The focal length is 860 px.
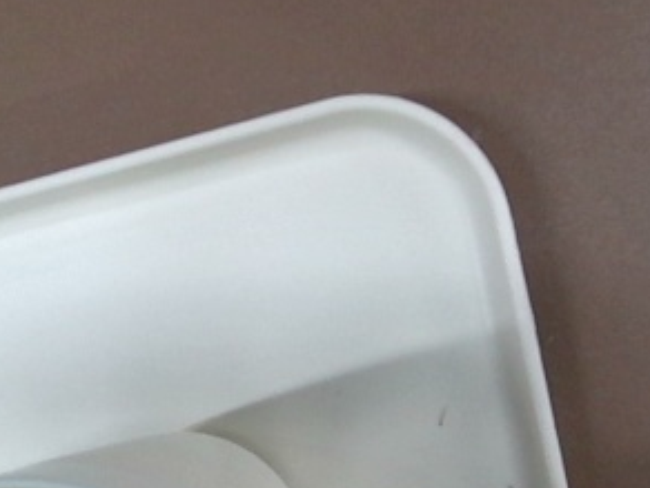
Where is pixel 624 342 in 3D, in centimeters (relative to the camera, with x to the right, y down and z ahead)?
(6.7, 2.2, 19.1)

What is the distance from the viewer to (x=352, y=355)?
20.2 cm

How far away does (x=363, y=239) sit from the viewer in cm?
20.1

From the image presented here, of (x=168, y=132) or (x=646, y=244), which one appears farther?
(x=168, y=132)

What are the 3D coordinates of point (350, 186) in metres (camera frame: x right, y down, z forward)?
(0.006, -0.013, 0.201)

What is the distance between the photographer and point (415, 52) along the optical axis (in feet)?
0.67

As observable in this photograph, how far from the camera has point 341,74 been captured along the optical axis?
0.21 metres

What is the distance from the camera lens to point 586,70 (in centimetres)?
19.4

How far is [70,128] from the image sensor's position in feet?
0.73

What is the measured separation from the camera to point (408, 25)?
20.3 cm

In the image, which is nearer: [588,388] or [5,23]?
[588,388]

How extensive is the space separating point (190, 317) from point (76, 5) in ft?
0.28

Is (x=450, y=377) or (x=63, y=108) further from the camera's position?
(x=63, y=108)

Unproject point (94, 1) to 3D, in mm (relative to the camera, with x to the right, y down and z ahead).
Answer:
(-58, -61, 222)

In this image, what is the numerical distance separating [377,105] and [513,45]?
35 millimetres

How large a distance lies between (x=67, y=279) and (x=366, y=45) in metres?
0.09

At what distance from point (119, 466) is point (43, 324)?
75 millimetres

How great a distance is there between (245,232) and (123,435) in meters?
0.06

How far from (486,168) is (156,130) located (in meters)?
0.08

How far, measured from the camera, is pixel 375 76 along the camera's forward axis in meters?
0.20

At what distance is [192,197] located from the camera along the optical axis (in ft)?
0.69
